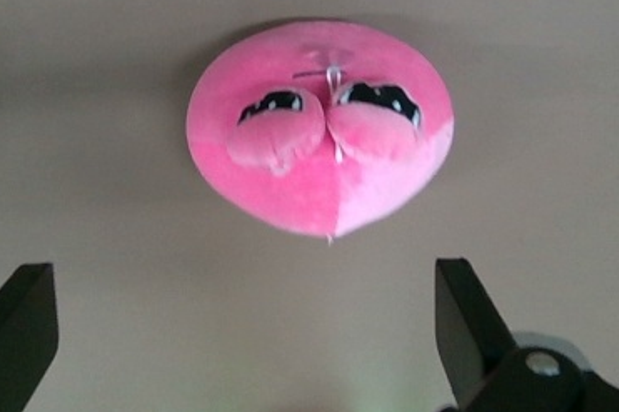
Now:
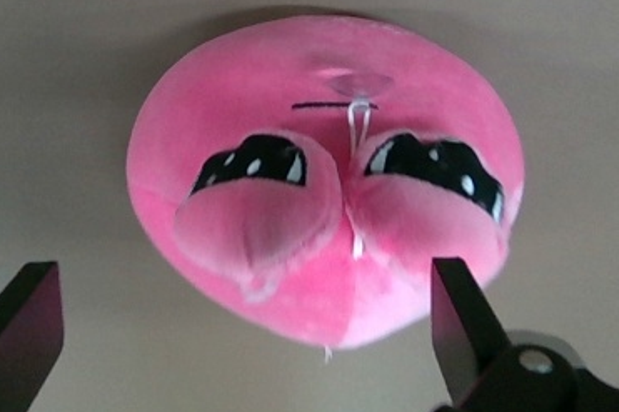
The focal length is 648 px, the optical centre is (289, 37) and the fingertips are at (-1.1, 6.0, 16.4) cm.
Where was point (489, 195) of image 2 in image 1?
[410, 111]
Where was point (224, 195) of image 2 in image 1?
[257, 120]
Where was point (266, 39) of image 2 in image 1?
[273, 38]
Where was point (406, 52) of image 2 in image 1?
[365, 39]
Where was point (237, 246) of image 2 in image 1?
[266, 144]
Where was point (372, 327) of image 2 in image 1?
[355, 212]
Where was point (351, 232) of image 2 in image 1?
[333, 143]
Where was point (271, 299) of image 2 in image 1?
[288, 174]
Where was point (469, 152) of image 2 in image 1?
[399, 90]
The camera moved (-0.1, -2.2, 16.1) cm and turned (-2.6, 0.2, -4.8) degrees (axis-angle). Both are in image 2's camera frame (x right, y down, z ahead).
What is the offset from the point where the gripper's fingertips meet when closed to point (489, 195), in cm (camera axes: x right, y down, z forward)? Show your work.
Same point in image 1: (410, 111)
Lens distortion: small
With the camera's turn undone = (410, 111) rotated by (2.6, -0.2, 4.8) degrees = (402, 91)
Parallax in y = 91 - 195 = -104 px
Pixels from centre = 91 - 37 = 54 px
Depth = (focal length · move down - pixels from centre · move ahead) / parallax = (648 · (-2.2) - 54 · 16.1) / (-104) = (-1425.6 - 869.4) / (-104) = -2295 / (-104) = 22.1 cm
Right of the camera = (x - centre x) · depth / focal length = (489 - 289) · 22.1 / 648 = 6.8 cm
Down from the camera = (y - centre y) · depth / focal length = (195 - 37) · 22.1 / 648 = 5.4 cm
Offset = (right, down, depth) - fingertips = (6.8, 5.4, 22.1) - (-1.1, 6.0, 16.4) = (7.9, -0.6, 5.7) cm
Between the fingers? no
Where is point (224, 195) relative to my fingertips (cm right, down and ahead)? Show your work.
Same point in image 1: (257, 120)
Lens distortion: small
With the camera's turn undone = (257, 120) rotated by (2.6, -0.2, 4.8) degrees = (249, 87)
Parallax in y = 87 - 195 = -108 px
Pixels from centre = 87 - 37 = 50 px
Depth = (focal length · move down - pixels from centre · move ahead) / parallax = (648 · (-2.2) - 50 · 16.1) / (-108) = (-1425.6 - 805) / (-108) = -2230.6 / (-108) = 20.7 cm
Right of the camera = (x - centre x) · depth / focal length = (224 - 289) · 20.7 / 648 = -2.1 cm
Down from the camera = (y - centre y) · depth / focal length = (195 - 37) · 20.7 / 648 = 5.0 cm
Offset = (right, down, depth) - fingertips = (-2.1, 5.0, 20.7) - (-1.1, 6.0, 16.4) = (-1.0, -1.0, 4.3) cm
Between the fingers? no
